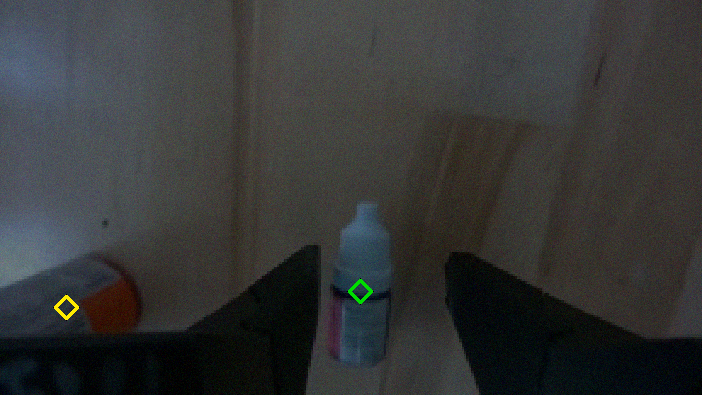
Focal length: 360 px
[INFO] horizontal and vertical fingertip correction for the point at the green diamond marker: 0.8 cm to the left, 0.4 cm down
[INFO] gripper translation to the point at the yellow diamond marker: 9.6 cm to the left, 1.0 cm down, 0.9 cm back
